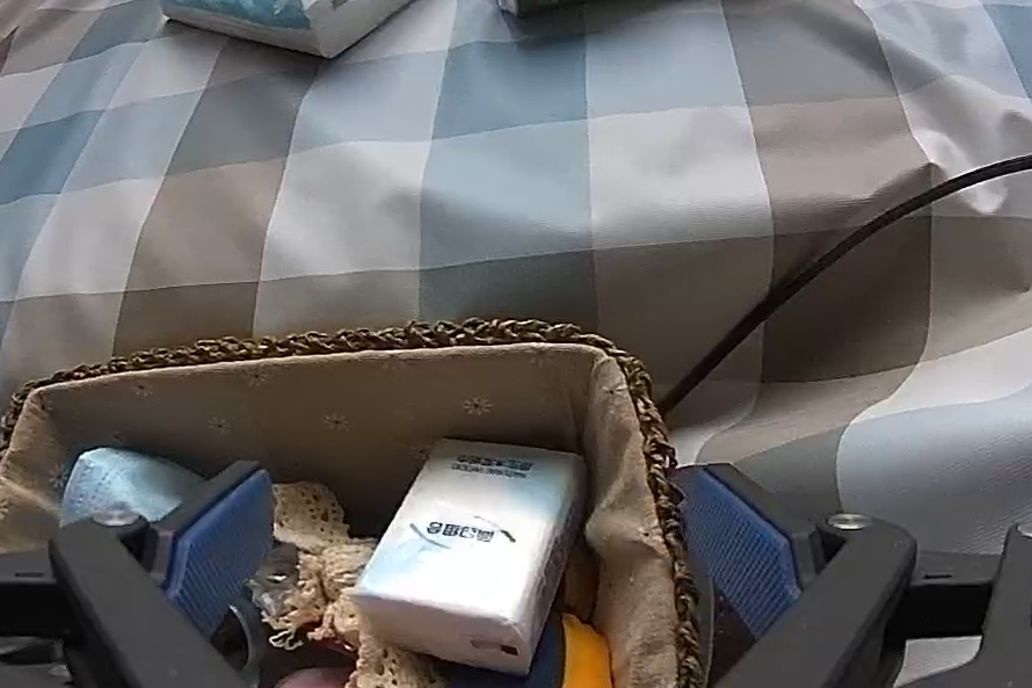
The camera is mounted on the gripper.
the small white tissue box at (462,577) physical width - 0.053 metres
